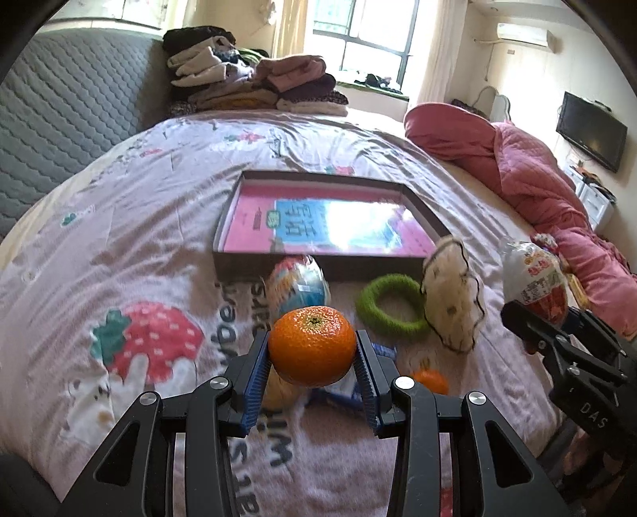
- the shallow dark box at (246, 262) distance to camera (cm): 23.1
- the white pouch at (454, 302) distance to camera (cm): 18.5
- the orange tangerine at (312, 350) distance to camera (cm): 9.4
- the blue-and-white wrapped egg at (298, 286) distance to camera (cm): 17.6
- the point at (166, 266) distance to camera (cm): 24.1
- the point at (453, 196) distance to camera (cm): 51.3
